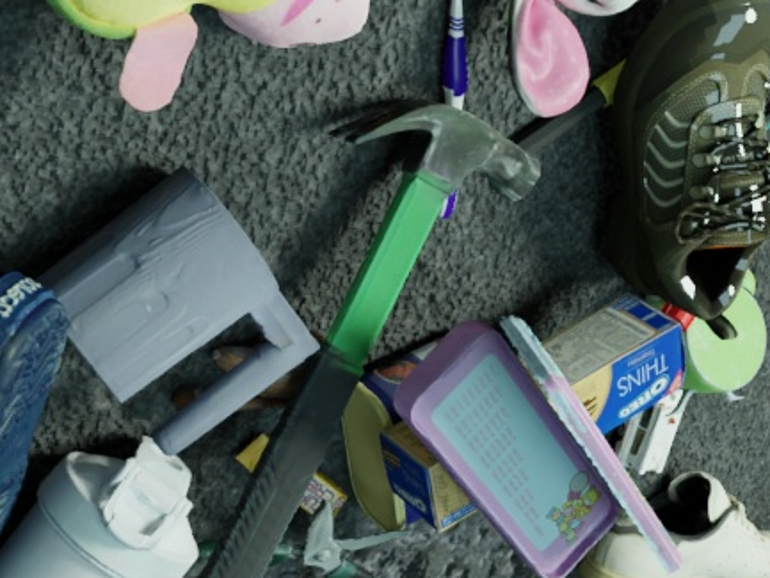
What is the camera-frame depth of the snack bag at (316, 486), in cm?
104.4
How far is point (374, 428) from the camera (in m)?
1.04
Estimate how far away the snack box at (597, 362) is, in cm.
104.0
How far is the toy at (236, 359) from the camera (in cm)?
96.8
